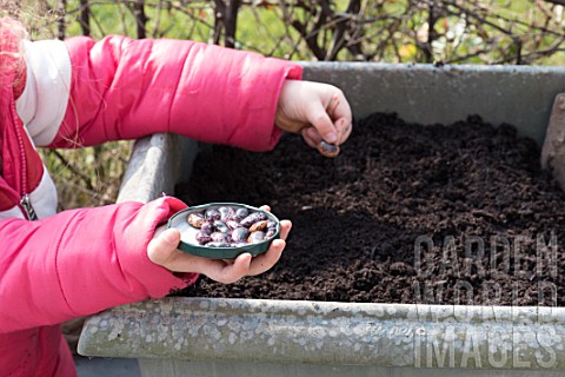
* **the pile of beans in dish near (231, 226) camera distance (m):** 1.153
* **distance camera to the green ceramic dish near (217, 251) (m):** 1.110
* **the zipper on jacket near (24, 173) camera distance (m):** 1.330
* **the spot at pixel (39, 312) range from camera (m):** 1.183
